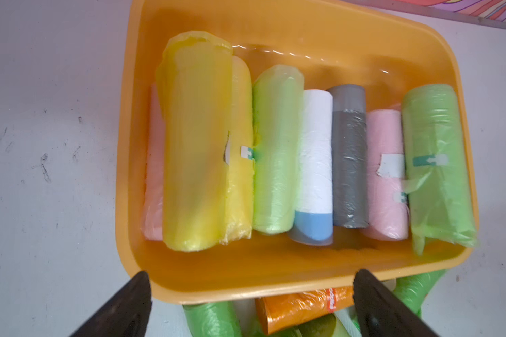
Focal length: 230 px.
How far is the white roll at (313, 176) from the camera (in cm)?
21.5
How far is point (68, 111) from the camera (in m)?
0.215
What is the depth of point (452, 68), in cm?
26.4
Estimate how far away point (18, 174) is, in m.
0.198
